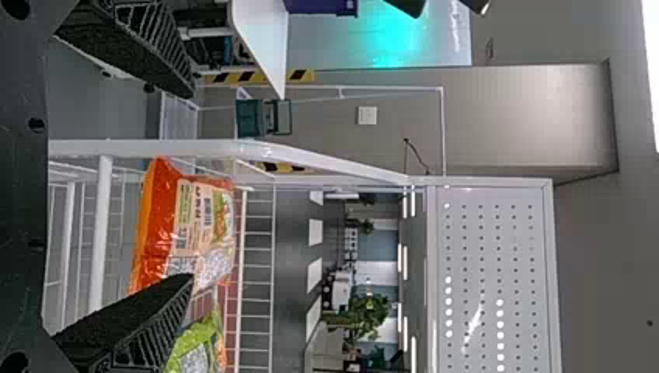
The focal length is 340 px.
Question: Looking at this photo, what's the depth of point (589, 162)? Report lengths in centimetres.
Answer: 204

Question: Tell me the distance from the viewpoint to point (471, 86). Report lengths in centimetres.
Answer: 219

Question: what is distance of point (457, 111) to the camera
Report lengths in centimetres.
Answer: 219

